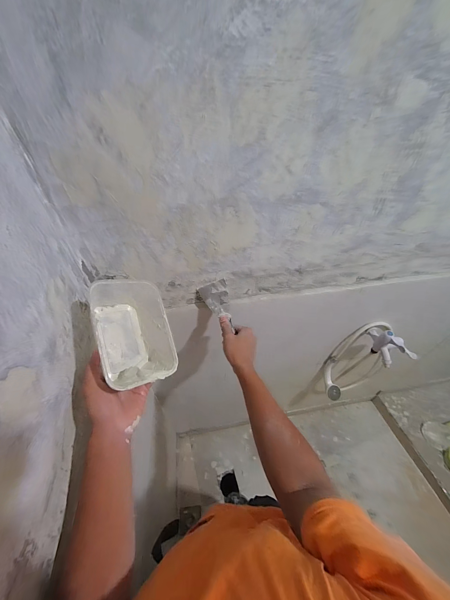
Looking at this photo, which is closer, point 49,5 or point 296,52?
point 49,5

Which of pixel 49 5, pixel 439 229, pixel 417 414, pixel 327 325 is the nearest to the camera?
pixel 49 5

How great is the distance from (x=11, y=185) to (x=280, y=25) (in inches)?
15.51

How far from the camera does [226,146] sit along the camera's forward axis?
376mm

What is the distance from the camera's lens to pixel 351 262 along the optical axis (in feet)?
2.034

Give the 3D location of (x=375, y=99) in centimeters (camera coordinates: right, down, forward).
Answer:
(23.7, -31.5, 37.4)

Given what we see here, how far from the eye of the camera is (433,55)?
1.132ft

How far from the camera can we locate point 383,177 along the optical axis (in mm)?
466

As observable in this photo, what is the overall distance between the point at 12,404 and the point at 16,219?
0.229m

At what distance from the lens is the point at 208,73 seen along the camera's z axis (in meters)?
0.314

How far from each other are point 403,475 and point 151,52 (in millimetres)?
1968

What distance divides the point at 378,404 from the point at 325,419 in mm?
348

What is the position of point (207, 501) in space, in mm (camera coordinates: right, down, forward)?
(-88, 1015, 1200)

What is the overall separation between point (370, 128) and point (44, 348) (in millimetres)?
619

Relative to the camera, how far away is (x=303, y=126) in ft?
1.247

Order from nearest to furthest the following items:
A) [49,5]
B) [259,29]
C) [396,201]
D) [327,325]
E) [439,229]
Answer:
[49,5], [259,29], [396,201], [439,229], [327,325]

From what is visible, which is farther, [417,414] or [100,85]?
[417,414]

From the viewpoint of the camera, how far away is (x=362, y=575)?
0.219 metres

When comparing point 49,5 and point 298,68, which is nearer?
point 49,5

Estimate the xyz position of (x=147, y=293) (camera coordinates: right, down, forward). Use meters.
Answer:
(-0.144, -0.012, 0.444)

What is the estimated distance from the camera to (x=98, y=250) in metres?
0.466

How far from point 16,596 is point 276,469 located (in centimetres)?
35.1

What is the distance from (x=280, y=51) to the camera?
312mm
